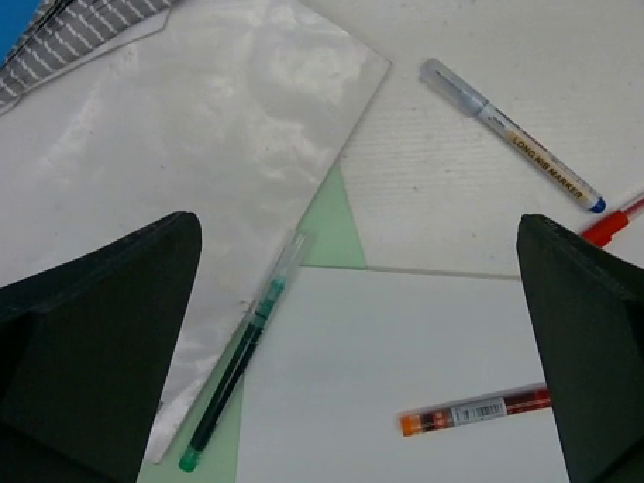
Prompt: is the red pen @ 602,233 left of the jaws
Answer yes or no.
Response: No.

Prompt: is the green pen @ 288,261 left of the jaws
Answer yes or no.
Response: Yes.

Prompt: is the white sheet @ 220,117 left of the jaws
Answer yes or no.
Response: Yes.

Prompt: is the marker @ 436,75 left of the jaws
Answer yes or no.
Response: No.

